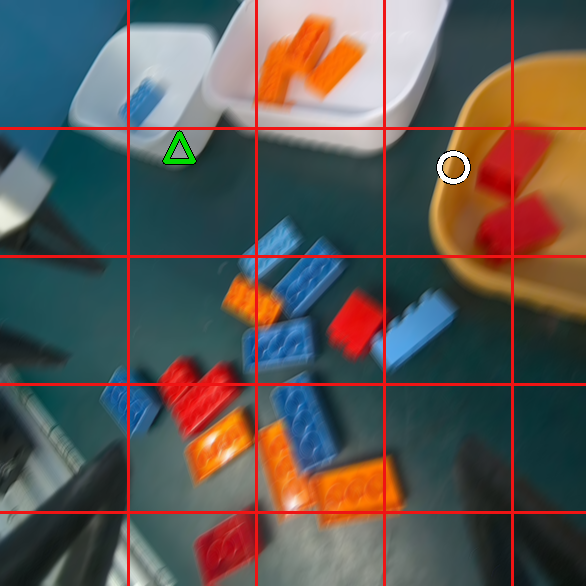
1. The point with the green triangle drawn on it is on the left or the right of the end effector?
left
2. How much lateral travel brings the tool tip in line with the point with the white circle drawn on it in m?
right 0.127
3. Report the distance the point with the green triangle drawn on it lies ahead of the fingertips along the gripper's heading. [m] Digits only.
0.375
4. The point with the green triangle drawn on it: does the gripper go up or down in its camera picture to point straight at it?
up
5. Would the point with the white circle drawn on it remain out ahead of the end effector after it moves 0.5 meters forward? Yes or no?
No
